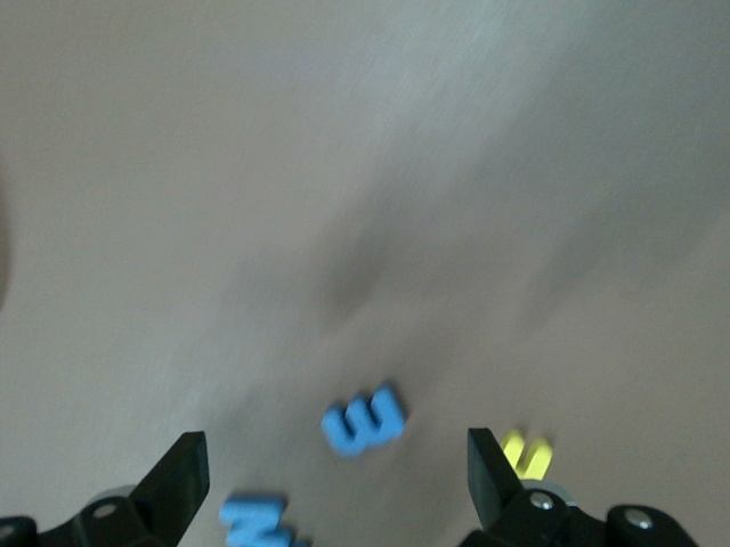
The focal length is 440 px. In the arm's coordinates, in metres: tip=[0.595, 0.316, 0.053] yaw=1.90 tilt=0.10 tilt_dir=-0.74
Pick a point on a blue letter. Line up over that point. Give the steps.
Blue letter: pixel (362, 421)
Where the gripper would land: (354, 377)
Gap right in the picture ≈ 0.004 m
Gap up in the picture ≈ -0.018 m
Picture right, in the arm's axes = (cos(yaw), sin(yaw)) = (cos(1.90), sin(1.90)) = (-0.323, 0.946)
Picture up, in the arm's axes = (-sin(yaw), cos(yaw)) = (-0.946, -0.323)
Move = gap right * picture right + gap up * picture up = 0.004 * (-0.323, 0.946) + (-0.018) * (-0.946, -0.323) = (0.016, 0.010) m
Goal = tip + move = (0.595, 0.316) + (0.016, 0.010) = (0.611, 0.326) m
Length of the move = sqrt(0.016^2 + 0.010^2) = 0.019 m
Lined up before moving (within 0.02 m)? 0.019 < 0.02, so yes
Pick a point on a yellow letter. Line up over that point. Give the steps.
Yellow letter: pixel (536, 460)
Where the gripper would land: (354, 377)
Gap right in the picture ≈ 0.089 m
Gap up in the picture ≈ -0.039 m
Picture right, in the arm's axes = (cos(yaw), sin(yaw)) = (cos(1.90), sin(1.90)) = (-0.323, 0.946)
Picture up, in the arm's axes = (-sin(yaw), cos(yaw)) = (-0.946, -0.323)
Move = gap right * picture right + gap up * picture up = 0.089 * (-0.323, 0.946) + (-0.039) * (-0.946, -0.323) = (0.008, 0.097) m
Goal = tip + move = (0.595, 0.316) + (0.008, 0.097) = (0.603, 0.413) m
Length of the move = sqrt(0.008^2 + 0.097^2) = 0.097 m
Lined up before moving (within 0.02 m)? 0.097 >= 0.02, so no
